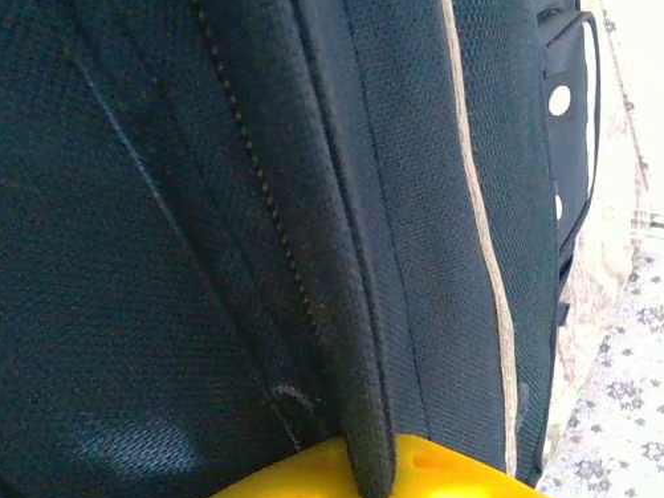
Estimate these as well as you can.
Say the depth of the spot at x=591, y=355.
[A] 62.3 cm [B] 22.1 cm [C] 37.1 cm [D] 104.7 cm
[A] 62.3 cm
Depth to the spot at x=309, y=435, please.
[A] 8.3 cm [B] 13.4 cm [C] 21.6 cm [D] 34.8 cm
[A] 8.3 cm
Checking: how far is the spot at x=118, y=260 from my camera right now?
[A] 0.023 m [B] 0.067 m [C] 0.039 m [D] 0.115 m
[B] 0.067 m
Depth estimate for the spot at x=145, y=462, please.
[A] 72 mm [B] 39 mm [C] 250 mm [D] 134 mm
[A] 72 mm
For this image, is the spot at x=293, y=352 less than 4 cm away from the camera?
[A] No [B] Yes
[A] No
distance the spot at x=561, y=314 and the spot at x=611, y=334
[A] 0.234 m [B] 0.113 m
[A] 0.234 m
